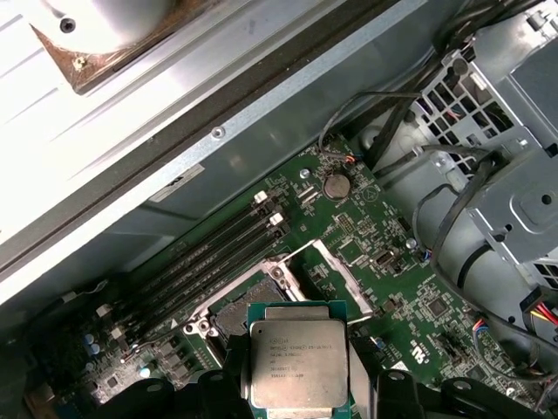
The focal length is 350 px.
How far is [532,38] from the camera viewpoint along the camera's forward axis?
0.658ft

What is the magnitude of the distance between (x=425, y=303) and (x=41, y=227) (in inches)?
10.15

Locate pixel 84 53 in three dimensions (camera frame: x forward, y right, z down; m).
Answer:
(0.305, -0.174, -0.143)

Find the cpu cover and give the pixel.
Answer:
[342, 275]

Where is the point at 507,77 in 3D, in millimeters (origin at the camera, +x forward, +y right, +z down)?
(201, 135, -81)

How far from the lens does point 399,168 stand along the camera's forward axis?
29.4 cm

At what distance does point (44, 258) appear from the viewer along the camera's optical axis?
129 mm

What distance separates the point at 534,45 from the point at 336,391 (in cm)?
22.2

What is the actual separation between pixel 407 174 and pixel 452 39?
10.7cm

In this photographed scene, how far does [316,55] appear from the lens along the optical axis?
132 millimetres

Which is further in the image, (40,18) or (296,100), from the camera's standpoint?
(40,18)

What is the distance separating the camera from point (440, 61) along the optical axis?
0.774 ft

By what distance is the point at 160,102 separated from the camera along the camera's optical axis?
304mm

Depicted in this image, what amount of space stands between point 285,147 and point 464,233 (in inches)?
6.48

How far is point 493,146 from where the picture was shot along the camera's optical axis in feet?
0.748

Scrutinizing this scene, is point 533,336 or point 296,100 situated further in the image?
point 533,336

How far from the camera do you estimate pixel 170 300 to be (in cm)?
27.5

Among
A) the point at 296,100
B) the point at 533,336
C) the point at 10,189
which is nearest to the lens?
the point at 296,100
